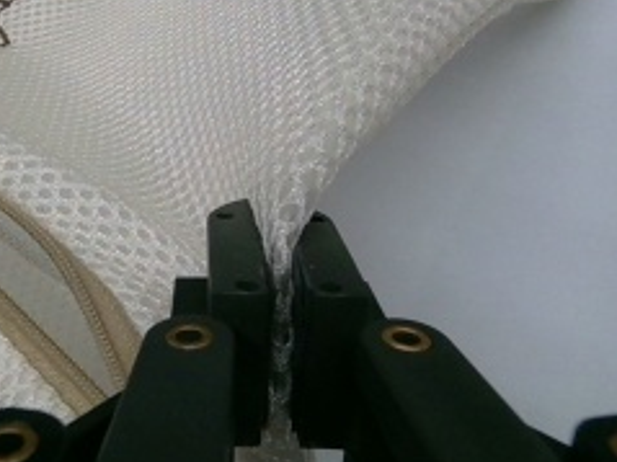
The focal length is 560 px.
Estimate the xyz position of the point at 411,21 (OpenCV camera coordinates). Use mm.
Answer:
(24, -50, 139)

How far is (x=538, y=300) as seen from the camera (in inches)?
6.75

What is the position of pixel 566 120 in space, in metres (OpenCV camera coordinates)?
(0.087, -0.038, 0.210)

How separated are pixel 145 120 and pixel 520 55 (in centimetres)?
14.4

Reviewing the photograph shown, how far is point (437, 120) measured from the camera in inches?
8.20

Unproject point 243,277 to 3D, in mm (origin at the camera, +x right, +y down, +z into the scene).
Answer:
(-10, 7, 82)

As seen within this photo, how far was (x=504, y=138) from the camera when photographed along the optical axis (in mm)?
205

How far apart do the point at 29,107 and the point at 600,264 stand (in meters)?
0.186

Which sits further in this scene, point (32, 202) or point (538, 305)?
point (538, 305)

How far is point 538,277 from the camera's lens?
176 mm

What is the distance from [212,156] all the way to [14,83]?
0.288ft

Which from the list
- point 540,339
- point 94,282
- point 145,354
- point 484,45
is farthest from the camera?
point 484,45

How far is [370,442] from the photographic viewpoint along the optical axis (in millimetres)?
72

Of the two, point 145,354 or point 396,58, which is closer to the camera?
point 145,354

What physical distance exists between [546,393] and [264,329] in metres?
0.105

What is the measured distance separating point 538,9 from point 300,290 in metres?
0.208

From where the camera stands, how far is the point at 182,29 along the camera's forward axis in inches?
7.66

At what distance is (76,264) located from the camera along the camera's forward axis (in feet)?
0.369

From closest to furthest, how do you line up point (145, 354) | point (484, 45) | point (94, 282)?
point (145, 354) → point (94, 282) → point (484, 45)

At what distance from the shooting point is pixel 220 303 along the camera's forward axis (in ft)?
0.255

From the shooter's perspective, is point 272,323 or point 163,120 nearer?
point 272,323

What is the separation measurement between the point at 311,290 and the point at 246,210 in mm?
32

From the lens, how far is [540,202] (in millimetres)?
190
